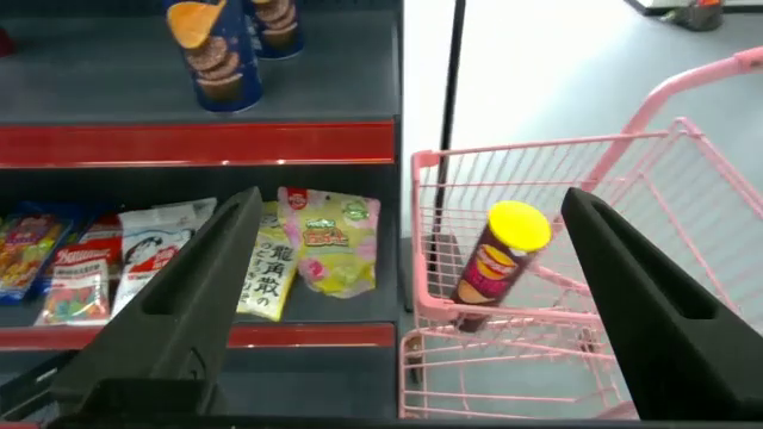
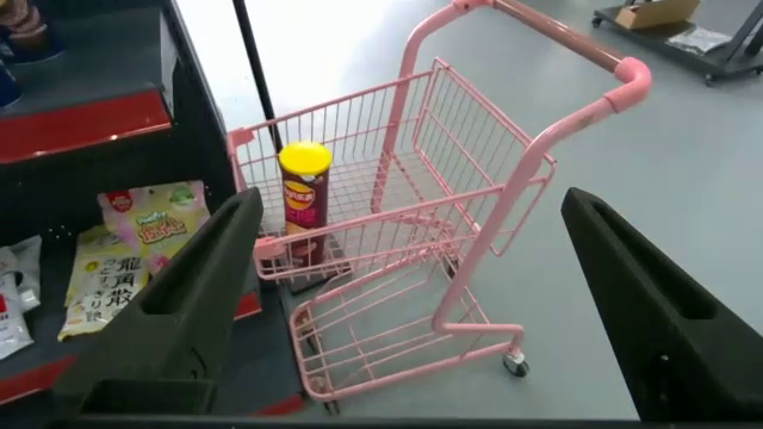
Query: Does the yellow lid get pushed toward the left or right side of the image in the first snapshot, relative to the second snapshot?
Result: Right
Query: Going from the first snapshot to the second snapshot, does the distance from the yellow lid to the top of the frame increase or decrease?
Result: Decrease
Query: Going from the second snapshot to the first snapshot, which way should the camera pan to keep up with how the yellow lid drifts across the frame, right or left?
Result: Right
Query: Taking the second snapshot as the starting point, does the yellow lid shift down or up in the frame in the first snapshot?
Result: Down
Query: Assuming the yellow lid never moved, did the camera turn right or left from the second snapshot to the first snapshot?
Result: Left
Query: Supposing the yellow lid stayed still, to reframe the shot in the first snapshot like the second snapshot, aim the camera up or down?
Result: Down
